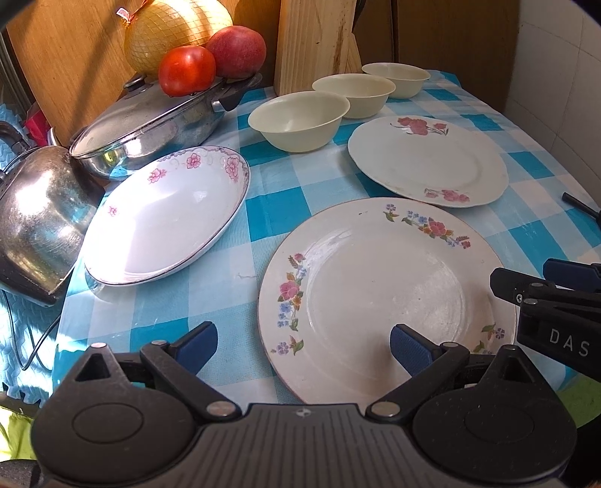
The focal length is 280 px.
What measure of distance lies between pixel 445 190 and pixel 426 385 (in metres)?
0.207

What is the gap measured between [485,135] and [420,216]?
0.237 metres

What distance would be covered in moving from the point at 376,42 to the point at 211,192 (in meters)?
0.463

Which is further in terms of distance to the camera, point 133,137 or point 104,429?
point 133,137

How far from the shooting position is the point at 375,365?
0.152 m

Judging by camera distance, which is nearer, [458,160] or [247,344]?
[247,344]

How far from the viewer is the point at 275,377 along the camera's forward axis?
162 millimetres

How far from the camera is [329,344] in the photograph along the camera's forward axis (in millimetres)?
163

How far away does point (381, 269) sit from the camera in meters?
0.192

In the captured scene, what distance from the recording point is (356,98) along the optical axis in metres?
0.295

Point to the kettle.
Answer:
[36, 218]

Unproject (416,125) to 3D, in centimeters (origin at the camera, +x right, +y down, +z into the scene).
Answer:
(14.2, -16.8, 29.9)

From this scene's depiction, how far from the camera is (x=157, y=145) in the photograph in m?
0.283

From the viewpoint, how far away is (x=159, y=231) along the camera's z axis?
249 mm

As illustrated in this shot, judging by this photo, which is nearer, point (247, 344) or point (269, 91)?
point (247, 344)

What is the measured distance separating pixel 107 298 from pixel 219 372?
0.143 metres

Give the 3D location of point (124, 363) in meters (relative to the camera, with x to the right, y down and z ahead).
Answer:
(-0.064, 0.037, 0.081)

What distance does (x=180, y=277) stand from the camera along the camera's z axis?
8.56 inches
